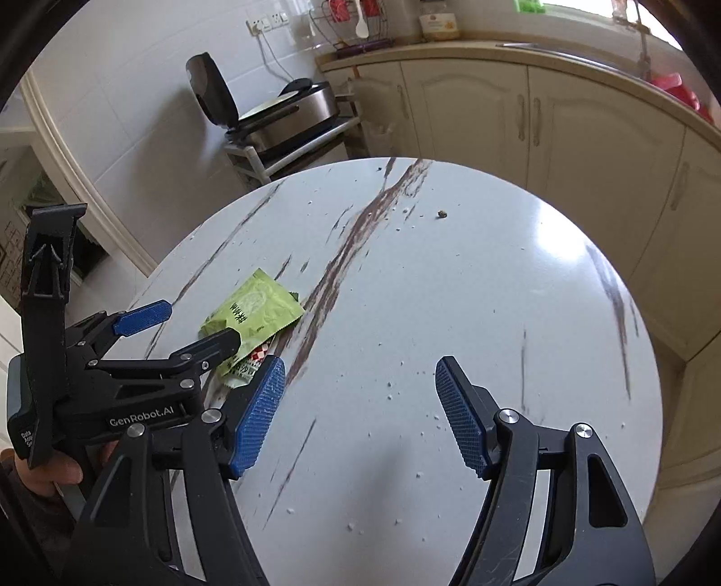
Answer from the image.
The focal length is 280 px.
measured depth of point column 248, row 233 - 292 millimeters.
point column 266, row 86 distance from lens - 815 millimeters.
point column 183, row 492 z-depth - 128 millimeters.
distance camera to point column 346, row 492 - 116 millimeters.
